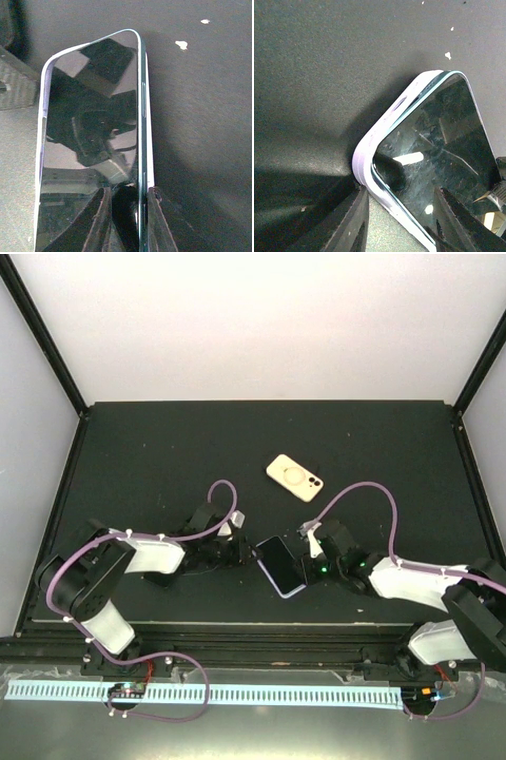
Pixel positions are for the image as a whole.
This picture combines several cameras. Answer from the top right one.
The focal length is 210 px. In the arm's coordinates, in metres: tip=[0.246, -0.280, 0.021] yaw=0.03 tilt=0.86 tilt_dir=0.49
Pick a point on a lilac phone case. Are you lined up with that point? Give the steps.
Lilac phone case: at (388, 121)
Where the gripper would land if lowered straight down: (396, 196)
Error right in the image ≈ -0.004 m
Error up in the image ≈ 0.036 m
Image right, in the arm's axes = (cos(yaw), sin(yaw)) = (cos(0.03), sin(0.03)) = (1.000, 0.030)
Image up, in the arm's axes = (-sin(yaw), cos(yaw)) = (-0.030, 1.000)
Move = error right × image right + error up × image up = -0.004 × (1.000, 0.030) + 0.036 × (-0.030, 1.000) = (-0.005, 0.036) m
New position = tip + move = (0.246, -0.280) + (-0.005, 0.036) = (0.241, -0.244) m
Length of the move = √((-0.005)² + 0.036²) = 0.036 m
Lined up (within 0.02 m)? 0.036 ≥ 0.02, so no
